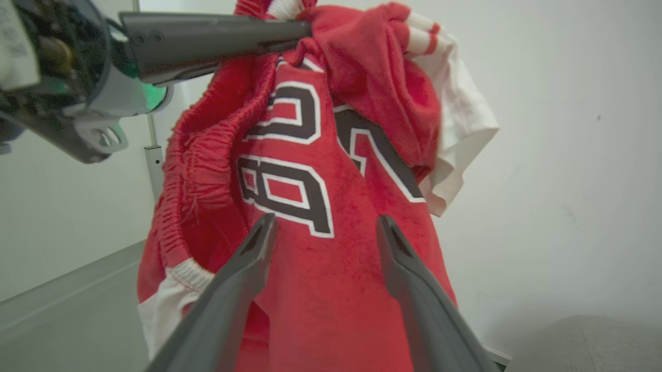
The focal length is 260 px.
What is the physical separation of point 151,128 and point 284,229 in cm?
85.0

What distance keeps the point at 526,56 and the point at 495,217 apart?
284mm

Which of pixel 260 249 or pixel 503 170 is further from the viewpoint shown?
pixel 503 170

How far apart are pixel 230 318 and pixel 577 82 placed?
0.556 meters

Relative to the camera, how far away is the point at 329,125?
108mm

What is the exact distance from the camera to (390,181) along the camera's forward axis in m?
0.118

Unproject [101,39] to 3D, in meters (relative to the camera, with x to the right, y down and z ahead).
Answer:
(-0.083, -0.061, 0.086)

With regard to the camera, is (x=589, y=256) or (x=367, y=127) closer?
(x=367, y=127)

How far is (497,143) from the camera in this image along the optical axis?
446mm

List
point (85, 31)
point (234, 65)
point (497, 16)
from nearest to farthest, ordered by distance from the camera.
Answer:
point (85, 31)
point (234, 65)
point (497, 16)

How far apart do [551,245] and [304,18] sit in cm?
56.7

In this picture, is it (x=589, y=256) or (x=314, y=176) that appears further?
(x=589, y=256)

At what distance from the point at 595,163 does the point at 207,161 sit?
56.1 centimetres

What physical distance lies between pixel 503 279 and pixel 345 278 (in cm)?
55.9

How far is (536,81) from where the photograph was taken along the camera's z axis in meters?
0.391

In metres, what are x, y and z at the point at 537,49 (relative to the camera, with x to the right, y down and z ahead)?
(0.330, -0.252, 0.377)

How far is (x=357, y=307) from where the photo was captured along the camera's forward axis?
111 millimetres

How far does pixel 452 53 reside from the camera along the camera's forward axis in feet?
0.338

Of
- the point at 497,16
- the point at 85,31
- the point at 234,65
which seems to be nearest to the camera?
the point at 85,31

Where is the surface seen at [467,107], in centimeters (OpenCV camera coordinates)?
(5.7, -4.2, 10.2)

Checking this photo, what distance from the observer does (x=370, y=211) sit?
4.55 inches

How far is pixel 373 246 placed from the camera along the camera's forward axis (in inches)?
4.47

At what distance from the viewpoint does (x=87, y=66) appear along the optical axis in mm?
86
